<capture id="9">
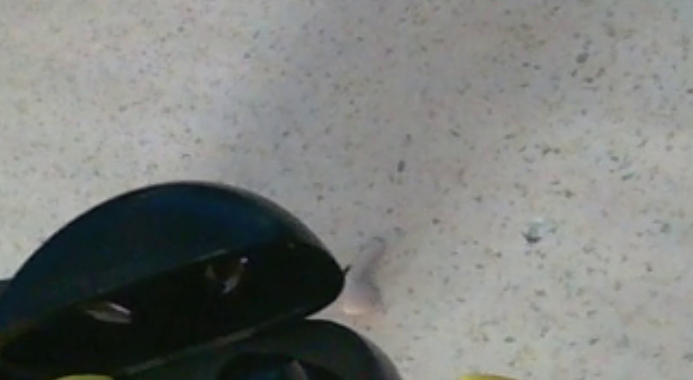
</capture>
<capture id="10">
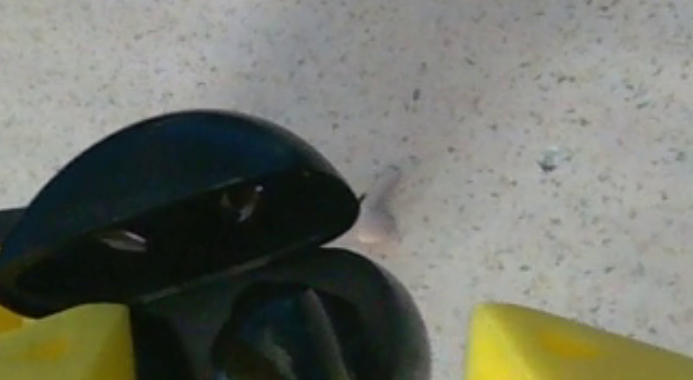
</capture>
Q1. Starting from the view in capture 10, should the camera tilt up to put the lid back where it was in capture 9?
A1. yes

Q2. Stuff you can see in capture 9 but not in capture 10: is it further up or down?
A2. up

